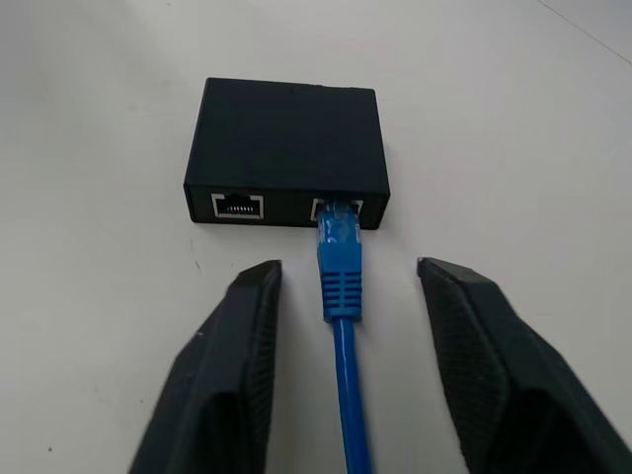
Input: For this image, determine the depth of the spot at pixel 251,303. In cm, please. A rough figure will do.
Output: 8 cm
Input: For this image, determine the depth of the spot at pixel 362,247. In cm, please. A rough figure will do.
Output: 12 cm
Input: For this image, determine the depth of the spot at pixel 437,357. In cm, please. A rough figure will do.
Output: 10 cm
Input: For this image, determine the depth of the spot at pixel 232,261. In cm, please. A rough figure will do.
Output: 12 cm
